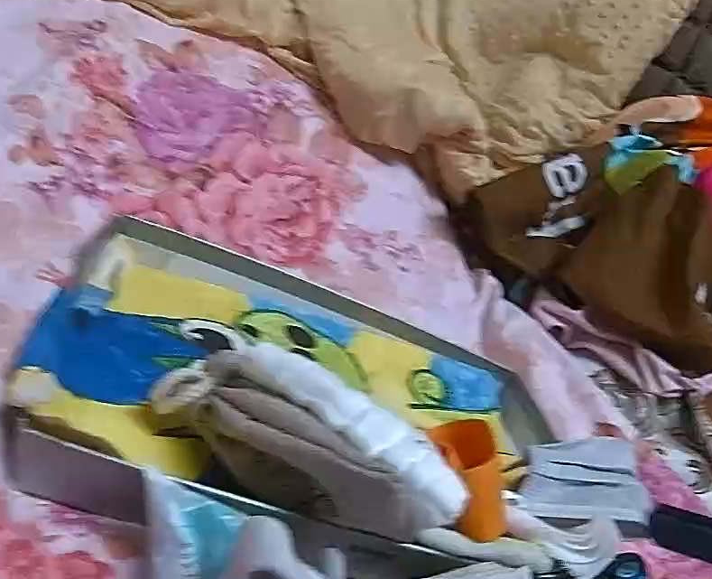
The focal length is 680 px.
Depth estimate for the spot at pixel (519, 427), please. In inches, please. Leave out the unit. 20.8
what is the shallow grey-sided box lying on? a pink floral fabric
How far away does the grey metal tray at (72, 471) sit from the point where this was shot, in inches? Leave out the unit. 9.9
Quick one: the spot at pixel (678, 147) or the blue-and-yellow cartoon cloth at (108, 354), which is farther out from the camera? spot at pixel (678, 147)
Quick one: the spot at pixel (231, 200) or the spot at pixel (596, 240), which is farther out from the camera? spot at pixel (596, 240)
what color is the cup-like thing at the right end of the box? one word orange
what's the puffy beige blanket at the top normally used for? It's used to keep someone warm, usually in bed.
